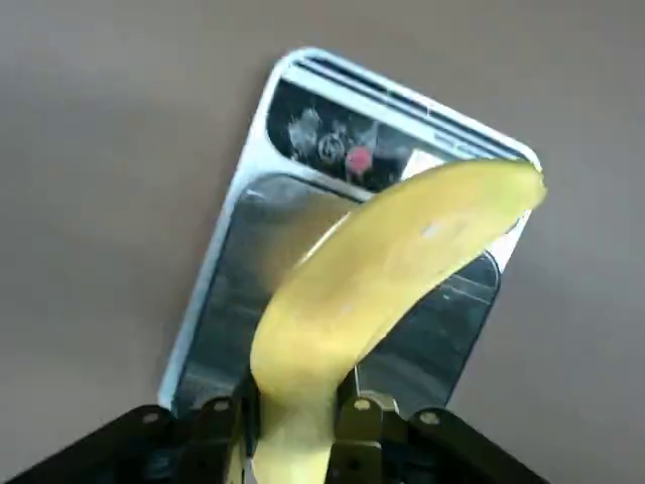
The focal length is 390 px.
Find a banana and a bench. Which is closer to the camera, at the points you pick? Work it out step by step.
Banana: at (378, 272), depth ≈ 11.8 cm
Bench: at (91, 222), depth ≈ 19.5 cm
Compare the depths: 11.8 < 19.5
Closer to the camera: banana
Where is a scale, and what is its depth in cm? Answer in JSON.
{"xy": [217, 338], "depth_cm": 20.8}
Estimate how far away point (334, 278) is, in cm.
11.9
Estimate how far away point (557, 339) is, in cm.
24.7
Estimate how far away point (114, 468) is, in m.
0.090
